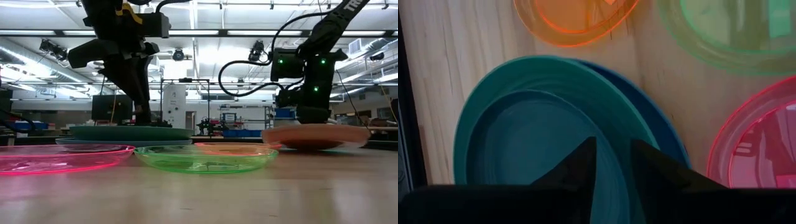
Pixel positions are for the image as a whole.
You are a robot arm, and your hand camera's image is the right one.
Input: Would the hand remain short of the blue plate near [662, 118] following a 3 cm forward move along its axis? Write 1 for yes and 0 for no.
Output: 1
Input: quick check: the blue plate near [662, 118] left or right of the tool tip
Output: Confirmed: right.
